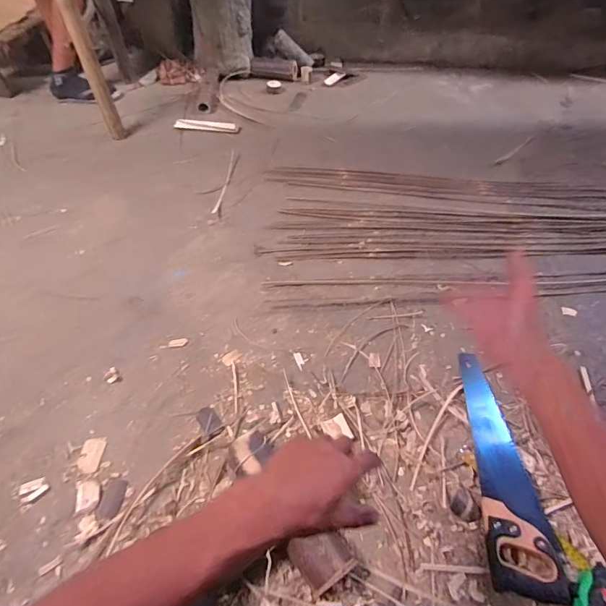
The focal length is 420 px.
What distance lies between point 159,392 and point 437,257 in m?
0.795

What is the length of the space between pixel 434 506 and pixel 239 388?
1.453 ft

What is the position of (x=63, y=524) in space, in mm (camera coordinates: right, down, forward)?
(-422, 390, 746)

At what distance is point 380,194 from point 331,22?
3.472ft

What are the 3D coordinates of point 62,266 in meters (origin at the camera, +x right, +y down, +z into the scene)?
(-0.651, -0.099, 1.146)

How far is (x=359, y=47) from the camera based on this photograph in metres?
1.925

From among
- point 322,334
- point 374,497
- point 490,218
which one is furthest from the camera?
point 490,218

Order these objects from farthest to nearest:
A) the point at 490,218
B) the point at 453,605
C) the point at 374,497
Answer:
the point at 490,218 → the point at 374,497 → the point at 453,605

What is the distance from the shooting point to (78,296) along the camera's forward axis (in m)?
1.069

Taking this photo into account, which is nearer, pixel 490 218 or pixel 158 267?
pixel 158 267

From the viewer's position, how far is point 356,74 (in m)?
1.859

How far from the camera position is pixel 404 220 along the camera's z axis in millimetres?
1251

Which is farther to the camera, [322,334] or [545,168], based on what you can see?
[545,168]

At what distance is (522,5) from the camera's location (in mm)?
1728

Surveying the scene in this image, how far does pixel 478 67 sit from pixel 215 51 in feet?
3.990

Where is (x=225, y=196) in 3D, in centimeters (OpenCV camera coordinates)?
(-24.4, -33.8, 134.1)

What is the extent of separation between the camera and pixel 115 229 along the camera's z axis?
1242mm

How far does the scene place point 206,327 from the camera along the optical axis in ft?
3.314

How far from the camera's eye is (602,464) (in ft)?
1.309

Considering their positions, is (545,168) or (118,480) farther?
(545,168)

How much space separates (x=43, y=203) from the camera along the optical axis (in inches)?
51.98

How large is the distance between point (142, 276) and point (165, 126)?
77.8cm

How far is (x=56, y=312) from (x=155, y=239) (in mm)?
328
